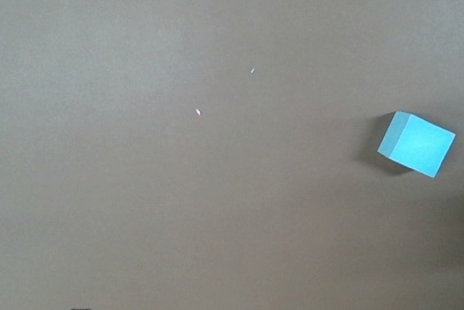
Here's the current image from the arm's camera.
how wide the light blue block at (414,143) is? approx. 2.9 inches
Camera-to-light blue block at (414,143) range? approx. 20.9 inches
